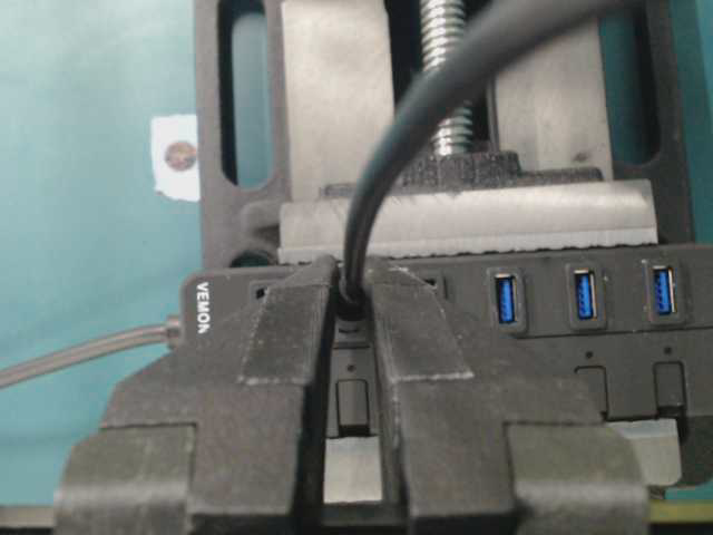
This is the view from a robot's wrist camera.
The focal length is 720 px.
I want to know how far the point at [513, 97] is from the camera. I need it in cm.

Roughly 22.1 centimetres from the viewpoint.

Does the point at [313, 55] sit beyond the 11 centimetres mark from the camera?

yes

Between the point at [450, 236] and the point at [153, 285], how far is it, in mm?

Close to 110 millimetres.

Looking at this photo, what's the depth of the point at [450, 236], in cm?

Depth: 19.2 centimetres.

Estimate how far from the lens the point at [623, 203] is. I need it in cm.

About 19.2 centimetres.

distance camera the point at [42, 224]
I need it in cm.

25.0 centimetres.

